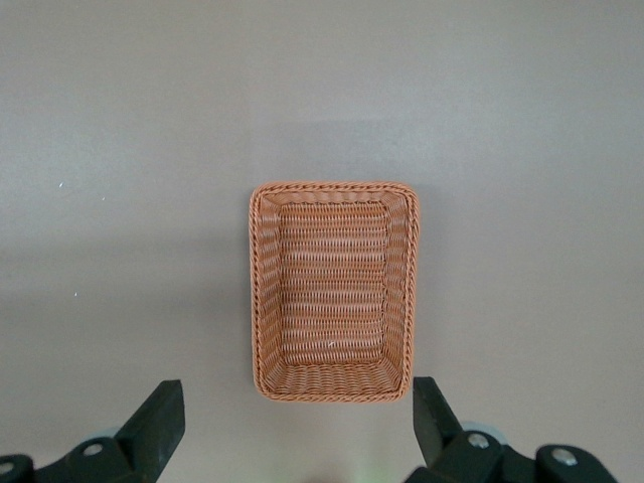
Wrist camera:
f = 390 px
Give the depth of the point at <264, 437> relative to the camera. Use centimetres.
67.1

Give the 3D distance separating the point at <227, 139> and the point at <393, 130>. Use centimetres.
25.4

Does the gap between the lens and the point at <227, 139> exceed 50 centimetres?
yes

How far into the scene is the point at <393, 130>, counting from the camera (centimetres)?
59.1

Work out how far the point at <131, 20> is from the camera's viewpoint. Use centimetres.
57.2

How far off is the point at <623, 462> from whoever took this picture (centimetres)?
67.4

